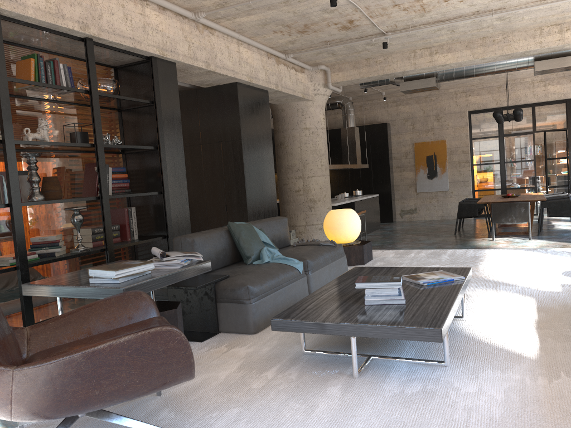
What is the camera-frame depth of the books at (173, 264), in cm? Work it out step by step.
Edge pixels: (152, 263), (198, 260)
Physical size parallel to the image plane: about 30.0 cm
Apparent size = sqrt((198 - 152)^2 + (263 - 260)^2) = 46 px
Focal length: about 490 px
Distance from the camera = focal length * physical size / apparent size = 490 * 30.0 / 46 = 319.6 cm
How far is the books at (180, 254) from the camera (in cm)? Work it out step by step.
Edge pixels: (151, 252), (202, 258)
Physical size parallel to the image plane: about 34.3 cm
Apparent size = sqrt((202 - 151)^2 + (258 - 252)^2) = 51 px
Distance from the camera = focal length * physical size / apparent size = 490 * 34.3 / 51 = 329.5 cm
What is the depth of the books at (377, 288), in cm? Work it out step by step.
Edge pixels: (355, 287), (401, 286)
Physical size parallel to the image plane: about 27.7 cm
Apparent size = sqrt((401 - 355)^2 + (287 - 286)^2) = 46 px
Distance from the camera = focal length * physical size / apparent size = 490 * 27.7 / 46 = 295.1 cm
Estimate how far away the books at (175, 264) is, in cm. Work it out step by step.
Edge pixels: (153, 263), (193, 260)
Physical size parallel to the image plane: about 26.5 cm
Apparent size = sqrt((193 - 153)^2 + (263 - 260)^2) = 40 px
Distance from the camera = focal length * physical size / apparent size = 490 * 26.5 / 40 = 324.6 cm
